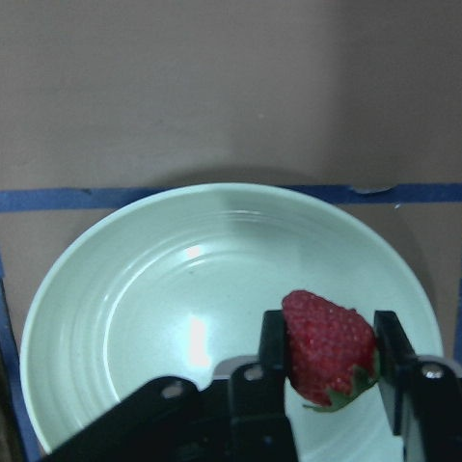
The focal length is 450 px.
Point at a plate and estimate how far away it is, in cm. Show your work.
Location: (161, 291)
Opposite edges: (22, 342), (393, 250)
Apparent span = √((393 − 22)² + (342 − 250)²) = 382 px
Real span ≈ 16.9 cm
Depth = focal length × real span ÷ apparent span = 450 × 16.9 ÷ 382 = 19.9 cm
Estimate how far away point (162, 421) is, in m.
0.10
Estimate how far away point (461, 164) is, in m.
0.22
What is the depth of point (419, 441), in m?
0.08
